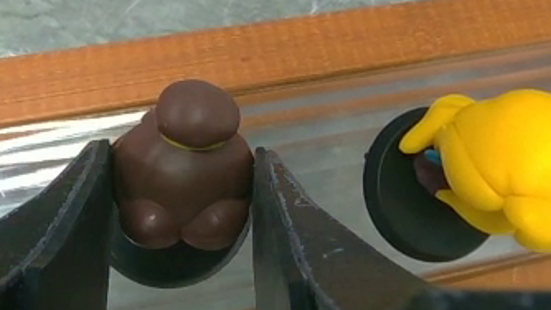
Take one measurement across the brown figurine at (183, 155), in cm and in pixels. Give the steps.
Real span ~ 3.6 cm
Opposite edges: (183, 81), (183, 239)
Span in the image = 239 - 81 = 158 px
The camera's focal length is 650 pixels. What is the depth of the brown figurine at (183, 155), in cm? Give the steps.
Depth = focal length * real span / span in the image = 650 * 3.6 / 158 = 14.8 cm
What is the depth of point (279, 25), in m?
0.20
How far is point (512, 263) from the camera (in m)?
0.20
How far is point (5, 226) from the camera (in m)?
0.10
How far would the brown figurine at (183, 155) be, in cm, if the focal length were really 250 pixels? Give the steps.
Depth = focal length * real span / span in the image = 250 * 3.6 / 158 = 5.7 cm
